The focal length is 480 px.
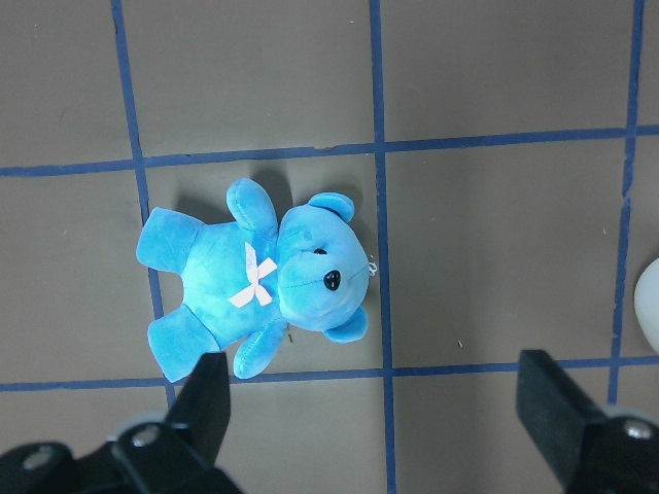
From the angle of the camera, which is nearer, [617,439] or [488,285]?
[617,439]

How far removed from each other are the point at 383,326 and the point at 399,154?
173 mm

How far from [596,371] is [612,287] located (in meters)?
0.088

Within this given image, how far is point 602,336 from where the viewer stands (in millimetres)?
483

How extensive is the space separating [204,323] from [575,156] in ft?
1.252

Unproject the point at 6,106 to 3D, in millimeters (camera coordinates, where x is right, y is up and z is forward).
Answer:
(-318, 136, 460)

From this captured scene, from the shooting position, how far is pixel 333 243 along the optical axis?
1.362 ft

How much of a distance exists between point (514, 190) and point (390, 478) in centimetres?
32.6

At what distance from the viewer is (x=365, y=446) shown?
503 mm

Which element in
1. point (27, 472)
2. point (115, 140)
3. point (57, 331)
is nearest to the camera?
point (27, 472)

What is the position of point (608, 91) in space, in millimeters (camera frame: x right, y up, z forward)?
(259, 147, 449)

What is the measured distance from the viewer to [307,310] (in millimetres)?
398

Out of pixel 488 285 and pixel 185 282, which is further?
pixel 488 285

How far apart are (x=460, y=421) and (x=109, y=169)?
438mm

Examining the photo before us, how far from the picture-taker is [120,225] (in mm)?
475

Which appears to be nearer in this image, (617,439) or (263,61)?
(617,439)

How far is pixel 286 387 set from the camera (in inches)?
19.53

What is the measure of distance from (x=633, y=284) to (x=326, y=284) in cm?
31.6

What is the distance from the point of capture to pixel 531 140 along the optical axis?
0.456 meters

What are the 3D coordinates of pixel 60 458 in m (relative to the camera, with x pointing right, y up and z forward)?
(-0.056, -0.043, 0.096)

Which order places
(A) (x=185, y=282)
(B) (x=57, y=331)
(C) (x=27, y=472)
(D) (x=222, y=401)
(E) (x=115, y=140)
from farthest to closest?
(B) (x=57, y=331) → (E) (x=115, y=140) → (A) (x=185, y=282) → (D) (x=222, y=401) → (C) (x=27, y=472)

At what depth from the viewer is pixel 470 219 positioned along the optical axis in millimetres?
468

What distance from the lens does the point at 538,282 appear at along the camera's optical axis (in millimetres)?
477
